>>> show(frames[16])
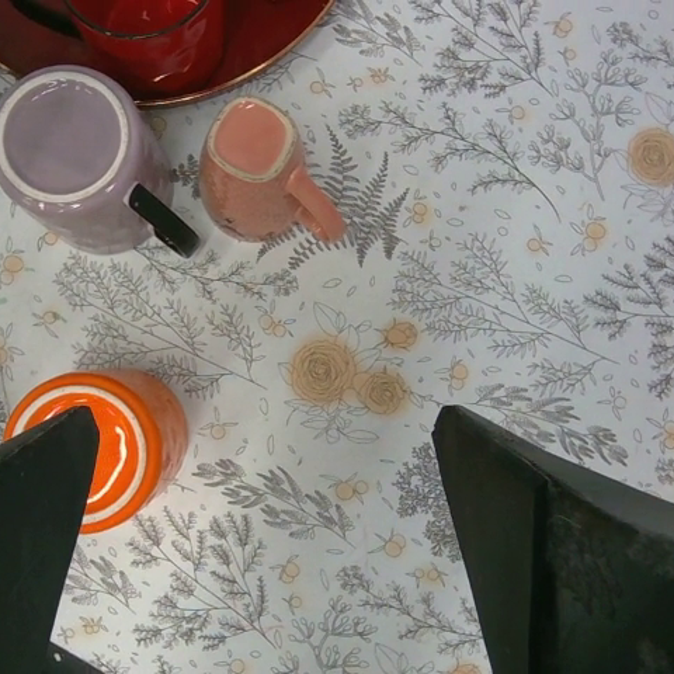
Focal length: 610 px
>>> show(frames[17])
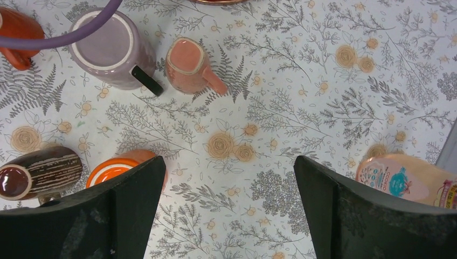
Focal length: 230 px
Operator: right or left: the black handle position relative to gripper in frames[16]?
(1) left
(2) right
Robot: 1
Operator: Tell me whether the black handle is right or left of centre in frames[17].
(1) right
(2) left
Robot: 2
